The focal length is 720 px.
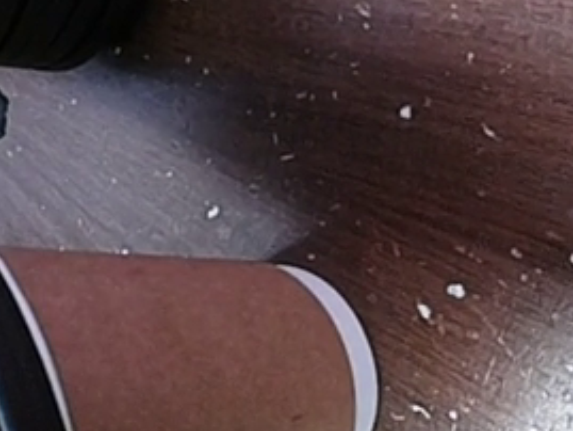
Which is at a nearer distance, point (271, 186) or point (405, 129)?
point (405, 129)

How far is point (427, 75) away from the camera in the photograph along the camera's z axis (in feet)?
0.522

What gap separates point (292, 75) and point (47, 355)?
0.105m

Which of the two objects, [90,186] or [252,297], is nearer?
[252,297]

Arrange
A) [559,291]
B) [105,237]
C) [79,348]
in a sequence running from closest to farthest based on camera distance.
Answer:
1. [79,348]
2. [559,291]
3. [105,237]

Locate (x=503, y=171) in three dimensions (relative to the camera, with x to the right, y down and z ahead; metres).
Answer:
(0.046, -0.009, 0.148)

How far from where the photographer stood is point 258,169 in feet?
0.651

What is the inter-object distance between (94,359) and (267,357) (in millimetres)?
41

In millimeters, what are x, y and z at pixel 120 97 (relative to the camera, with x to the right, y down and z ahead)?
(-58, -41, 244)

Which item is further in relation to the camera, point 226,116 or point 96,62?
point 96,62

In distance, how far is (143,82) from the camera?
0.767 feet

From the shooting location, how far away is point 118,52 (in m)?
0.245

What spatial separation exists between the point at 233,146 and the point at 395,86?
0.058 meters

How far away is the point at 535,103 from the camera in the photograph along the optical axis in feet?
0.463

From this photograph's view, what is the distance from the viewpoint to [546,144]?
14.0 cm

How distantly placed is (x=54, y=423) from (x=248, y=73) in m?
0.120

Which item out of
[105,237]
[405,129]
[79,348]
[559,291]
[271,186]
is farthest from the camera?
[105,237]

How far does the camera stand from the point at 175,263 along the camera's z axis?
0.511 ft

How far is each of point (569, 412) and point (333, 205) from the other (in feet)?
0.251

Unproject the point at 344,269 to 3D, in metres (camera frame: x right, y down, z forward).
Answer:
(0.014, 0.013, 0.179)

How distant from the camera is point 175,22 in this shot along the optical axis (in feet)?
0.726

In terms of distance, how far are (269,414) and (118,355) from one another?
0.121 feet

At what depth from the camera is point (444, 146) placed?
0.157 metres
